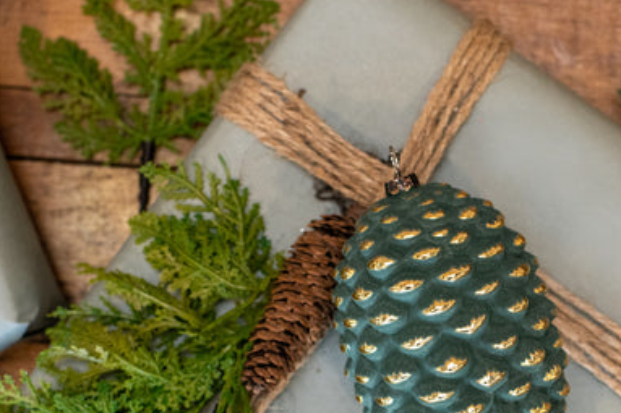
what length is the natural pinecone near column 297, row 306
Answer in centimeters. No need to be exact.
About 9 centimeters.
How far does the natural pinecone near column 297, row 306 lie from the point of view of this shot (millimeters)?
About 385 millimeters.
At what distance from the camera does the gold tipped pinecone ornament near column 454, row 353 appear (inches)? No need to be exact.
About 13 inches.
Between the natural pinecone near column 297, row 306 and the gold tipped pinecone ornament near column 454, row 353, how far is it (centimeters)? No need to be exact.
About 8 centimeters.
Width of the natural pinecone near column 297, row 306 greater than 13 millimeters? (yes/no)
Yes.
